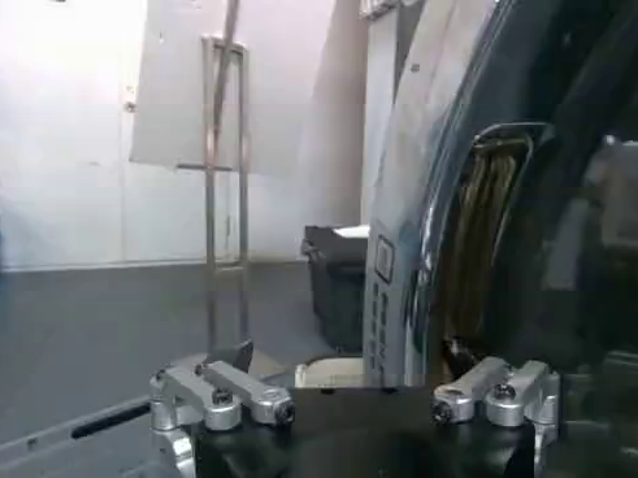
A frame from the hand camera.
What distance separates point (148,101) from the camera? A rough figure will do. Say it as you would aloud. -> one hundred twenty-five centimetres
What distance separates point (39,64) from the camera? A rough figure will do. Say it as you would aloud. -> two hundred seventy centimetres
What distance separates point (195,152) from the camera? A rough figure will do. Say it as you would aloud. -> one hundred thirty-seven centimetres
What distance separates point (256,62) from the camera? A rough figure will do. Say it as you would aloud. -> one hundred forty-one centimetres
What distance separates point (96,190) from the camera? A rough figure will do. Say it as you would aloud. -> two hundred ninety centimetres
What distance separates point (199,159) from the camera? A rough figure will do. Say it as you would aloud. -> one hundred thirty-eight centimetres
If I'm looking through this camera, how far away is point (229,135)? A rough figure will do. Say it as you would aloud. -> one hundred forty-one centimetres
